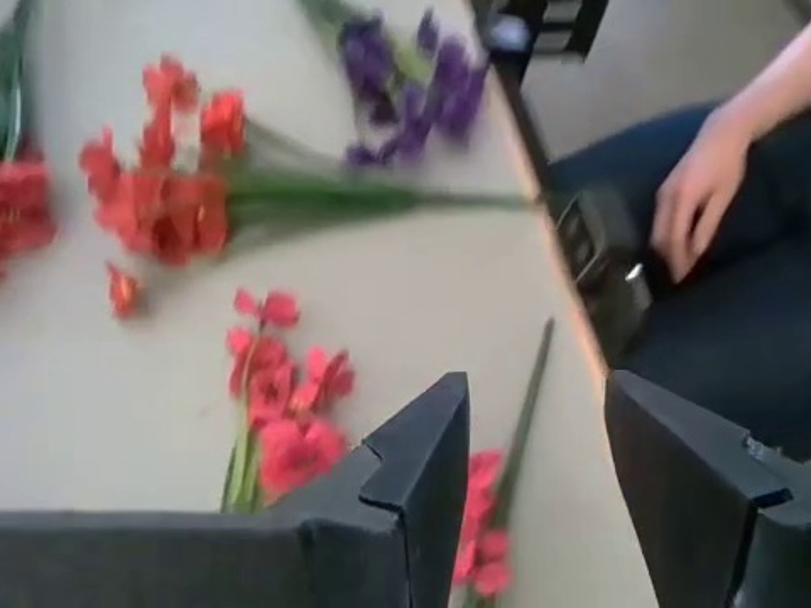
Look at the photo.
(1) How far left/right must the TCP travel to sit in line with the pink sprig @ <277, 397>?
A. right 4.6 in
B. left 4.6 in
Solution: B
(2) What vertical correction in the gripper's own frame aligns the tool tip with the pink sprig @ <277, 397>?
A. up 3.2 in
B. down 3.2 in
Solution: B
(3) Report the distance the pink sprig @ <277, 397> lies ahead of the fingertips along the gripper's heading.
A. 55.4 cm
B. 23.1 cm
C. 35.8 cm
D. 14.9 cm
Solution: D
